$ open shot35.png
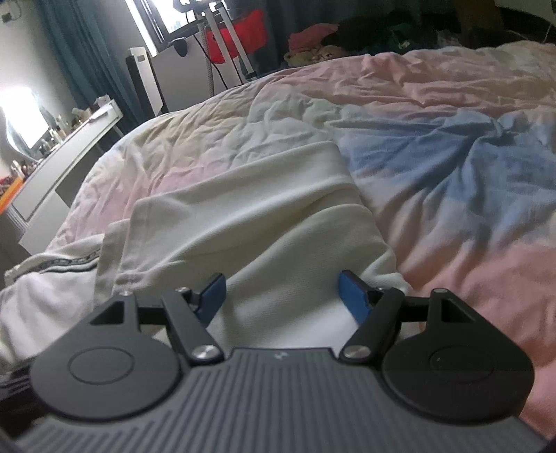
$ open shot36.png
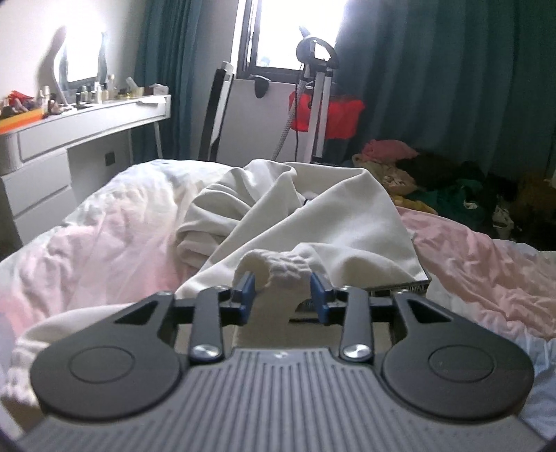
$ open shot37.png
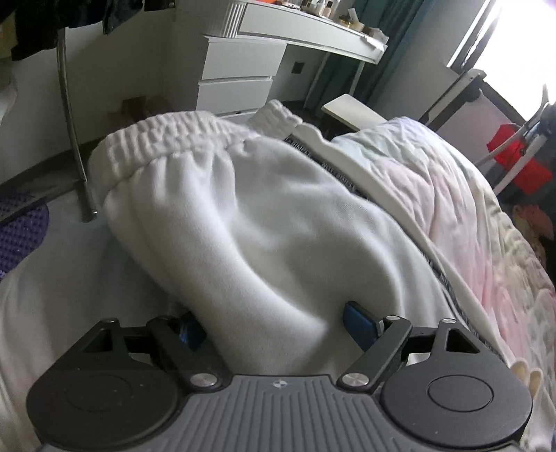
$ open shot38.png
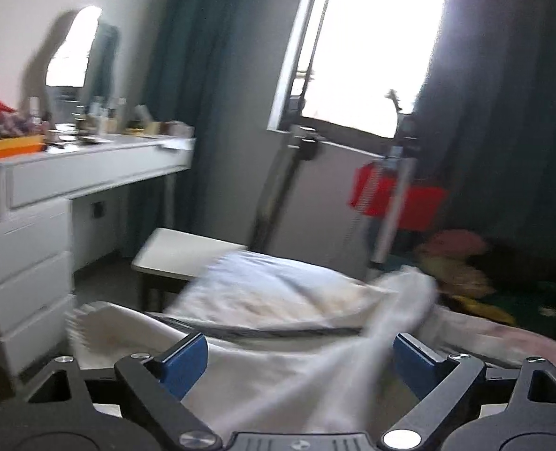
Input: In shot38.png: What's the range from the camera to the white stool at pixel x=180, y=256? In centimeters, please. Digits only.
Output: 124.7
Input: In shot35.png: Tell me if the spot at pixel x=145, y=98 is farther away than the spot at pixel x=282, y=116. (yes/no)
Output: Yes.
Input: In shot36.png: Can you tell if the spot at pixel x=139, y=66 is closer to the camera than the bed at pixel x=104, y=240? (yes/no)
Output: No.
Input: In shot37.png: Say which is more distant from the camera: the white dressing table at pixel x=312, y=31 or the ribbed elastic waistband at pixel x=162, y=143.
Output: white dressing table
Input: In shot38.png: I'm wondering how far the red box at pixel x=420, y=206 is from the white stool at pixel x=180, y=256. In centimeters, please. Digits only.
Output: 92.0
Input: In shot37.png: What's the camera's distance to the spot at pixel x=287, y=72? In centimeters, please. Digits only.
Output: 148.0
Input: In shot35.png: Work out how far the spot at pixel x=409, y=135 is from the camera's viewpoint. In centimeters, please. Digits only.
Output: 28.0
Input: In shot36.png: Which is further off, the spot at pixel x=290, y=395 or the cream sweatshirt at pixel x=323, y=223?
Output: cream sweatshirt at pixel x=323, y=223
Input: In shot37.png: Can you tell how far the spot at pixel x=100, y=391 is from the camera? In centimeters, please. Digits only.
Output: 4.6
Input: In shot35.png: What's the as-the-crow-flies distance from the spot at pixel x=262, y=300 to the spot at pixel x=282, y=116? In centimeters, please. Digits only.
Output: 33.4
